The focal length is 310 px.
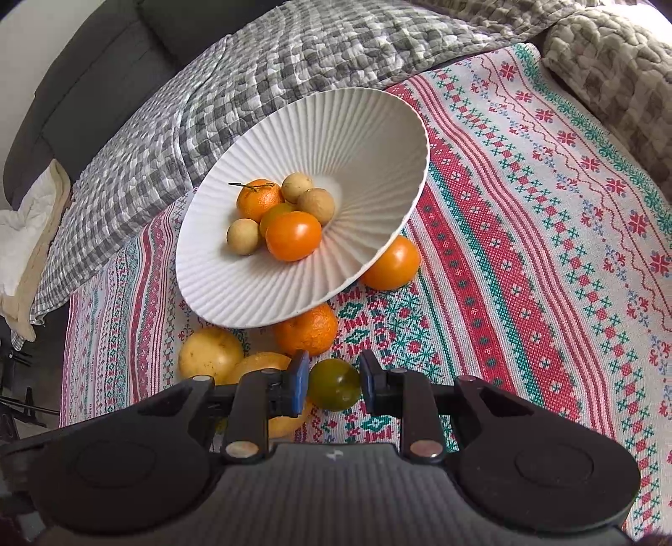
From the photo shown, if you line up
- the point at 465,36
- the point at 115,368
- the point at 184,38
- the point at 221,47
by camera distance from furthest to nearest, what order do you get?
the point at 184,38 → the point at 221,47 → the point at 115,368 → the point at 465,36

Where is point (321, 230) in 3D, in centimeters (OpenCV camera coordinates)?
(-0.8, -3.8, 21.5)

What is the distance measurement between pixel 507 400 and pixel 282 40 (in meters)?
0.43

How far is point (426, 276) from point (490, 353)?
0.187ft

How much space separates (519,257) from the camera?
0.15 m

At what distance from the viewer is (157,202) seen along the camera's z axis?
1.125ft

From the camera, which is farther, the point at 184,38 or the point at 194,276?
the point at 184,38

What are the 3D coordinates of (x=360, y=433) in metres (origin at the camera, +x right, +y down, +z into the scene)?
(0.015, 0.080, 0.157)

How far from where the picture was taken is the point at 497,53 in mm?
179

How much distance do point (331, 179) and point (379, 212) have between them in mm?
76

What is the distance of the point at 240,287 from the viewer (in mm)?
203

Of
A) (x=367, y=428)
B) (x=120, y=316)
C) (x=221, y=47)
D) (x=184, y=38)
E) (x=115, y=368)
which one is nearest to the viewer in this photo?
(x=367, y=428)

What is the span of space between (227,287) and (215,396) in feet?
0.43

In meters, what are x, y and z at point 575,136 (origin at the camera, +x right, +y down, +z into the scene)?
(0.174, -0.107, 0.154)

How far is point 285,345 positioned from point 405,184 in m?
0.11

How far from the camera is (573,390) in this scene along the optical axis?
0.11m

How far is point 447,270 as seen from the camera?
0.17 meters

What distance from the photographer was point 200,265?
8.92 inches

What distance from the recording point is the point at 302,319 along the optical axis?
16.9 cm

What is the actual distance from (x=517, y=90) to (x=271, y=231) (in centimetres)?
23.1

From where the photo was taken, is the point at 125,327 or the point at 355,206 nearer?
the point at 355,206

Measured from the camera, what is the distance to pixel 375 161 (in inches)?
7.94

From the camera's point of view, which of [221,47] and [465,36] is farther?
[221,47]
